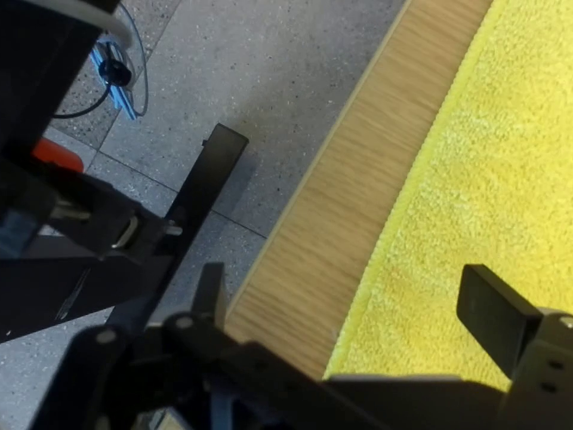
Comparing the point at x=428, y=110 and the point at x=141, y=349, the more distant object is the point at x=428, y=110.
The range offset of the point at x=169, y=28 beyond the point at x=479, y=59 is 76.8 cm.
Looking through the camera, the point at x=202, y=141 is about 95.8 cm away.
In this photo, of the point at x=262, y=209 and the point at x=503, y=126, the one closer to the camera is the point at x=503, y=126.
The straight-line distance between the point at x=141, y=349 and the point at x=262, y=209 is 85.6 cm.
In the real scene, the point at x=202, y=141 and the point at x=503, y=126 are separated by 82.2 cm, point to point.
